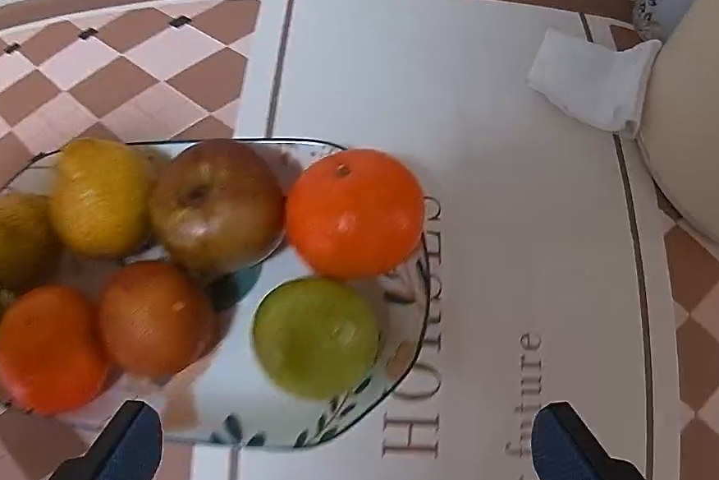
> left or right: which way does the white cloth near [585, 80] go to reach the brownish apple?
Left.
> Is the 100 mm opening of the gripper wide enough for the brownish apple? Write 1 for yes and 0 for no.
1
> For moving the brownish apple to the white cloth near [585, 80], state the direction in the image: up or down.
Up.
